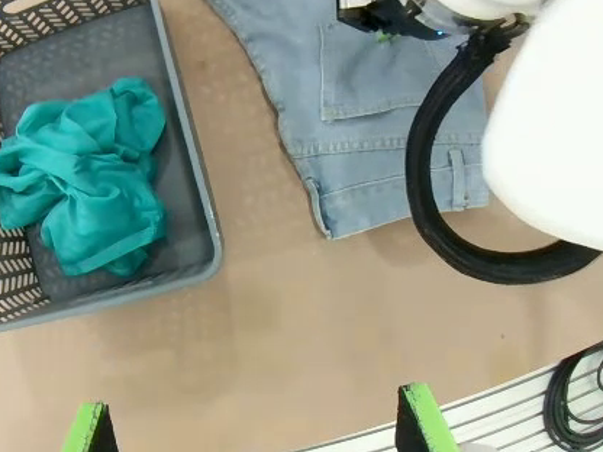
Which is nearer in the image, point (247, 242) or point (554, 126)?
point (554, 126)

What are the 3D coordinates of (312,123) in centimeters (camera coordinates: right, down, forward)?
(1.1, -9.5, 48.4)

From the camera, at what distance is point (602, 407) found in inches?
26.62

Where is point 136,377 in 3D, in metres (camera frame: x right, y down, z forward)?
(-0.168, 0.157, 0.508)

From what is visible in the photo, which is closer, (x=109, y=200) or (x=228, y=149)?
(x=109, y=200)

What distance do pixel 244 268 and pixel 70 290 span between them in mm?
184

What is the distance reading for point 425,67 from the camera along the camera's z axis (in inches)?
19.61

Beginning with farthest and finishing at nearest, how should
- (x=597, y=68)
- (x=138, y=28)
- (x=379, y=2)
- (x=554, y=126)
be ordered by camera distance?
(x=138, y=28) > (x=379, y=2) > (x=554, y=126) > (x=597, y=68)

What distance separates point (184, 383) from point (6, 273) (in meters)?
0.21

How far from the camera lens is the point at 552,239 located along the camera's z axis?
0.53 m

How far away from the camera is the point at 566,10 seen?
0.689 ft

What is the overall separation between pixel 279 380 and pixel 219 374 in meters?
0.06

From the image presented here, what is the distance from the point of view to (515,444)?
2.211ft

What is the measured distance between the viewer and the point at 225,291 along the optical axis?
51.3 centimetres

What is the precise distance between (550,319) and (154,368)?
429 mm

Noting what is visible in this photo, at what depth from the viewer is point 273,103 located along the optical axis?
49.4 cm

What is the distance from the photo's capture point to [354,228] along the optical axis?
1.616 feet

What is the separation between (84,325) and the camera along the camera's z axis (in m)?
0.51

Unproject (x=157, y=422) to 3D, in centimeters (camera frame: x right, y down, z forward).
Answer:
(-14.8, 20.7, 50.8)

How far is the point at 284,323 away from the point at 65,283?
0.23 meters

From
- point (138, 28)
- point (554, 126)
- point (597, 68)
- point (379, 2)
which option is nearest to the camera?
point (597, 68)

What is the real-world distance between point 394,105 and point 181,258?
0.840 ft

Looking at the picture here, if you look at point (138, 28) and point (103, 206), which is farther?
point (138, 28)
